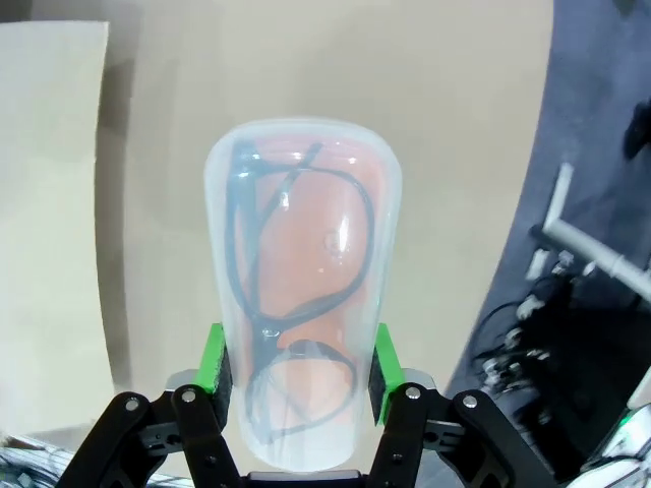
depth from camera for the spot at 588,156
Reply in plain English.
The spot at 588,156 lies at roughly 119.0 cm from the camera.
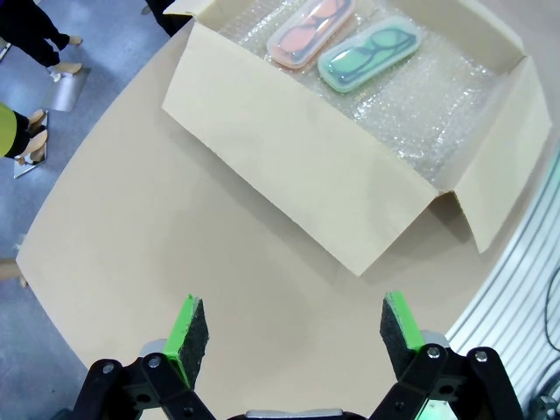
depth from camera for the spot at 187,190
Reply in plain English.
The spot at 187,190 lies at roughly 41.8 cm from the camera.
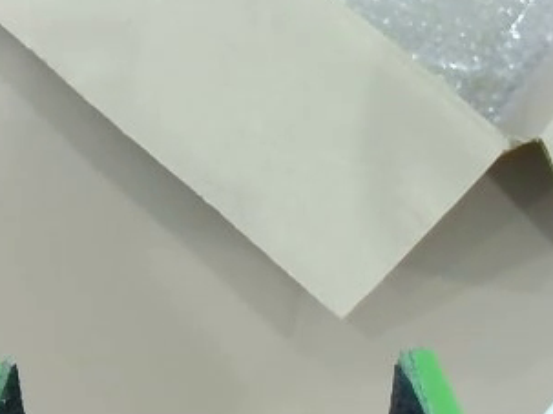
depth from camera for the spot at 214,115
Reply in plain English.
The spot at 214,115 lies at roughly 34.3 cm from the camera.
